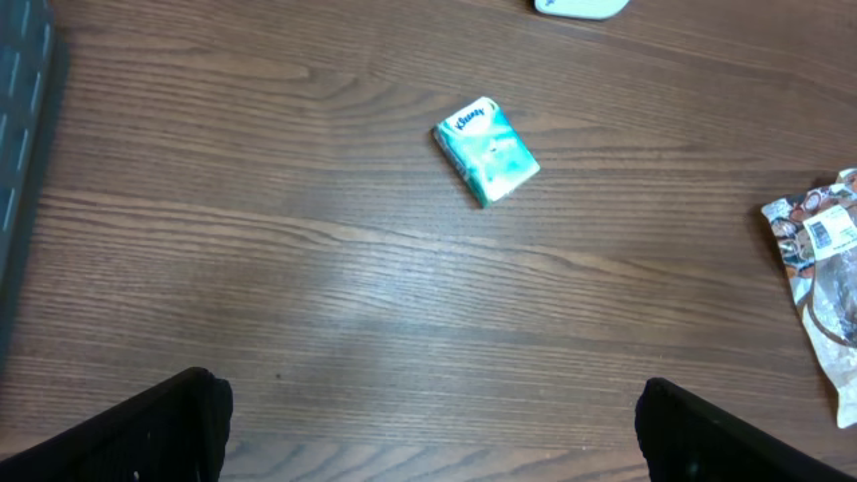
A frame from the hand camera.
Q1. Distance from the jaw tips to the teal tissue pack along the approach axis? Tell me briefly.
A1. The gripper's remaining advance to be level with the teal tissue pack is 26.3 centimeters.

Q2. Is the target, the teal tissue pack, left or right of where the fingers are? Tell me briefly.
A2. With the gripper as reference, the teal tissue pack sits to the right.

